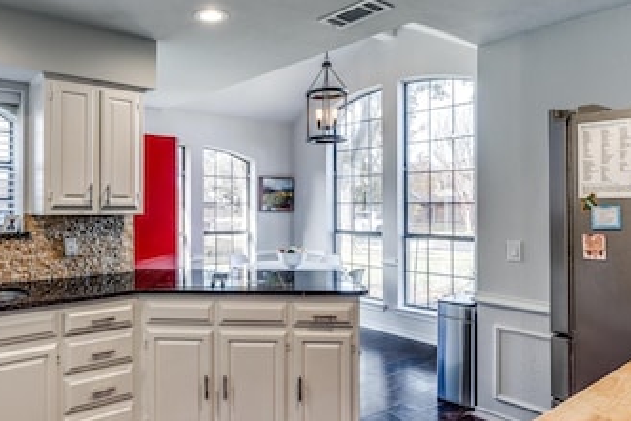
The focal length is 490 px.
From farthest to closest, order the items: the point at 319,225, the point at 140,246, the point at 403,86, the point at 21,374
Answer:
the point at 319,225 > the point at 403,86 > the point at 140,246 > the point at 21,374

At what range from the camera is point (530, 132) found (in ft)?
10.9

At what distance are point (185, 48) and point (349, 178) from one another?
377 cm

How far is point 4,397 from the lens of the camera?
80.8 inches

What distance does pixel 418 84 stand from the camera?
5.89m

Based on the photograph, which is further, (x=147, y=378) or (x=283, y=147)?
(x=283, y=147)

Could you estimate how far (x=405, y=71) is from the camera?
5790mm

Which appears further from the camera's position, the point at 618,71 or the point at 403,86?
the point at 403,86

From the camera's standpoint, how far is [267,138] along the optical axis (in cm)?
718

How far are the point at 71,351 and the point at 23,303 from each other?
1.19ft

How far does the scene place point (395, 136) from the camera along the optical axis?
19.4 feet

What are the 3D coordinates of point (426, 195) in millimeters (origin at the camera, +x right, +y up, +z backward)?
(1137, 178, -5825)

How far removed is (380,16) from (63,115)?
1.89 meters

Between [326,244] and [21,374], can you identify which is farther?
[326,244]

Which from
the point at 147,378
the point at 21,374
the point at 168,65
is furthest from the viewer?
the point at 168,65

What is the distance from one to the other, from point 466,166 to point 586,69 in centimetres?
243

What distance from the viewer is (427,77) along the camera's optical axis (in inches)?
222

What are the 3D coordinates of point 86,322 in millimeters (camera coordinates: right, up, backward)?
(-1192, -583, -2349)

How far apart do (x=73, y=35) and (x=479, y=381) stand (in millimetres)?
3420

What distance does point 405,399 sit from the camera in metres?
3.78

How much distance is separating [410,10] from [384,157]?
3.25 m

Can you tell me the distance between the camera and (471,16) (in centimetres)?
300

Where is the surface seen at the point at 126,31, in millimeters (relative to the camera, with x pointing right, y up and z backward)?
(-1179, 1112, -2830)
